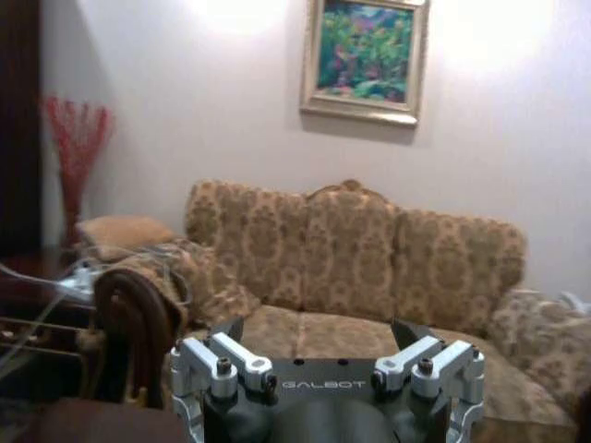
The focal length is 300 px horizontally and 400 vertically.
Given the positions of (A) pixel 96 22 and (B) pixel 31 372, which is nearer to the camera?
(B) pixel 31 372

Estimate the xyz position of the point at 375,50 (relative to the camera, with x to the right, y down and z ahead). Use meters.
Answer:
(0.510, -0.876, 1.998)

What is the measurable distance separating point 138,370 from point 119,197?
1257 mm

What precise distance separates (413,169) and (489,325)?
86.1 cm

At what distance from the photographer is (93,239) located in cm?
163.1

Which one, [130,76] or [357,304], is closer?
[357,304]

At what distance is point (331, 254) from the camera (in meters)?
1.790

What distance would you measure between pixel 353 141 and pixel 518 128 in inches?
43.89

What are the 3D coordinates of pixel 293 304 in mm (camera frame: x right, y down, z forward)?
(-33, 348, 1770)

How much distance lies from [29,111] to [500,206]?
127.85 inches

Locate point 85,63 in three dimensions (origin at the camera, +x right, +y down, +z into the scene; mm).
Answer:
(-1497, -851, 2089)

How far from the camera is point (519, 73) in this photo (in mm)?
1991

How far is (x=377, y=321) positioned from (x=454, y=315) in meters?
0.447

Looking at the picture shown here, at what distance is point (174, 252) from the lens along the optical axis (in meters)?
1.507

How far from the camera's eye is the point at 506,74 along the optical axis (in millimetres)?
1995

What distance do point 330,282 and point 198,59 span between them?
144.5 cm

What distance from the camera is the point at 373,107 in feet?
6.669

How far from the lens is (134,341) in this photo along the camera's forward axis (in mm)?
1234

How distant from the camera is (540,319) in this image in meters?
1.450

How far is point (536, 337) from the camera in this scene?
55.84 inches

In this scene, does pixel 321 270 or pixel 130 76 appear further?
pixel 130 76
